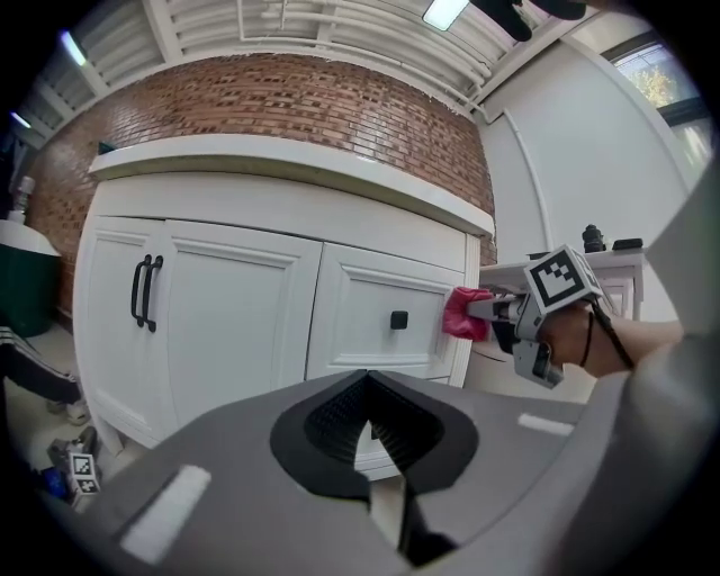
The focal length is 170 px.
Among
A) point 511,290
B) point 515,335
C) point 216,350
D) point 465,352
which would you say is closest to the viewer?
point 515,335

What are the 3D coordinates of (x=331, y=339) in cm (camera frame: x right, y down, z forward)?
(-4.5, 8.1, 25.5)

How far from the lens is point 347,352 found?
0.263 meters

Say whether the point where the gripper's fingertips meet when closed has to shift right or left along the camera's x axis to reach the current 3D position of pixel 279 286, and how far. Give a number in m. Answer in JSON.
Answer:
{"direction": "left", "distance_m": 0.128}

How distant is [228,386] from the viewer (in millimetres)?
209

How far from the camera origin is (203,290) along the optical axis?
20.6 centimetres

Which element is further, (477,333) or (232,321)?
(477,333)

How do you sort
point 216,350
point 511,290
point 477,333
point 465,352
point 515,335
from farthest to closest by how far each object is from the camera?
point 511,290 > point 465,352 > point 477,333 > point 216,350 > point 515,335

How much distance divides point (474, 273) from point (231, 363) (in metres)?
0.495

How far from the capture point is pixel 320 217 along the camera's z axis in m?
0.254

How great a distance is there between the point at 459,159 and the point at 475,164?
193mm

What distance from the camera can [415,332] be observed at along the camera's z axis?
0.976 ft

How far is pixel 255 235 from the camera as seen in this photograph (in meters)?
0.228

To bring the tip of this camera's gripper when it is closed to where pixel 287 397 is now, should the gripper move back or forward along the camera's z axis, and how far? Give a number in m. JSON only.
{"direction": "back", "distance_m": 0.041}

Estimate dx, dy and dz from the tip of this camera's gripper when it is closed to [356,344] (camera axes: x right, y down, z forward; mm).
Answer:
(-15, 41, 157)

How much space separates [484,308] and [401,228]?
0.192 metres

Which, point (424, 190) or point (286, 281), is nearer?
point (286, 281)

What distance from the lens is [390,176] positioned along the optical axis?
0.815 ft

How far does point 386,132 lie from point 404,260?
104.9cm

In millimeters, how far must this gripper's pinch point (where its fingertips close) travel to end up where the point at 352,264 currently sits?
179

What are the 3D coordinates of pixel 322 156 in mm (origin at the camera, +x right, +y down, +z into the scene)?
(-58, -198, 218)

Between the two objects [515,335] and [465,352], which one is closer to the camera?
[515,335]

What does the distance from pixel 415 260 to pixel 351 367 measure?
8.52 inches

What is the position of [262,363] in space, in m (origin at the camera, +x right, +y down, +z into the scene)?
(-0.149, 0.118, 0.227)

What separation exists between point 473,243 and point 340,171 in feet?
1.045

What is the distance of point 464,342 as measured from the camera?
32.4 cm

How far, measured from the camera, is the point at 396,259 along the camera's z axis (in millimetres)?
285
